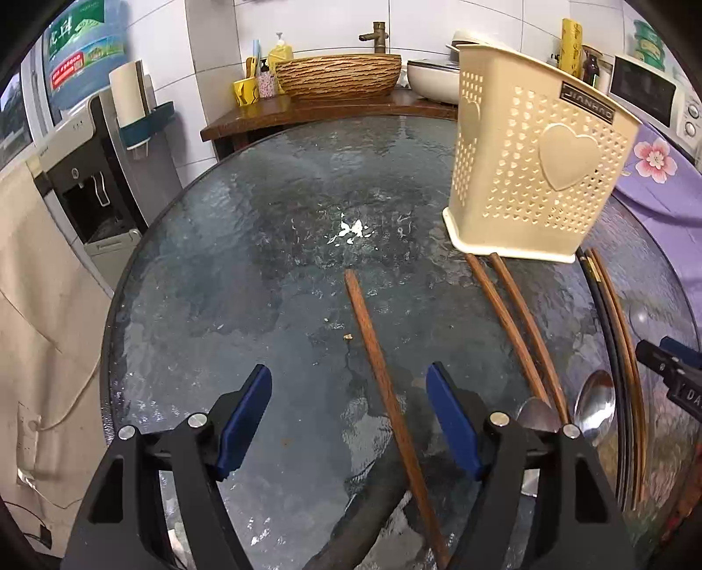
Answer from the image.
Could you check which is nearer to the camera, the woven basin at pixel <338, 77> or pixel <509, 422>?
Pixel <509, 422> is closer to the camera.
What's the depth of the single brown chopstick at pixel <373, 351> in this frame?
I'd estimate 15.1 centimeters.
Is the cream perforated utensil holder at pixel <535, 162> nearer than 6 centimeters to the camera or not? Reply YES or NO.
NO.
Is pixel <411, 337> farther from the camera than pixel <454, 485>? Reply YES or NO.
YES.
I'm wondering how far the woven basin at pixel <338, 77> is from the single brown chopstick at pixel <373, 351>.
My estimate is 70.4 centimeters.
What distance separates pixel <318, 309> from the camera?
It's 17.3 centimeters away.
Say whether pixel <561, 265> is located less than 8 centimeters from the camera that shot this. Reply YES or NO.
NO.
